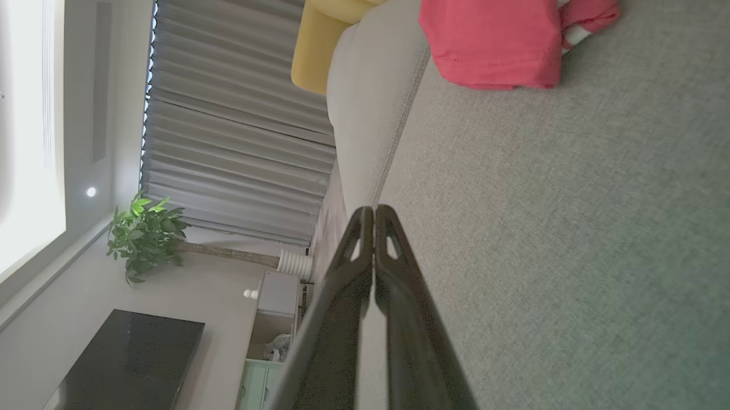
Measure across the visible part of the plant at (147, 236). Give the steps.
Actual span: about 74.9 cm
Edge pixels: (116, 259), (182, 211)
Span in the image = sqrt((182 - 116)^2 + (259 - 211)^2) = 82 px
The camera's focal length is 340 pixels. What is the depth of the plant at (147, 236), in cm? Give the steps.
Distance from the camera = focal length * actual span / span in the image = 340 * 74.9 / 82 = 310.6 cm
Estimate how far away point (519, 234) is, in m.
0.175
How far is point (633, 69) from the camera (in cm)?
13.6
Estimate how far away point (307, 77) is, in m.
2.786
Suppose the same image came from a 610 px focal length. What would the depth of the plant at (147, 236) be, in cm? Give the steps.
Distance from the camera = focal length * actual span / span in the image = 610 * 74.9 / 82 = 557.2 cm
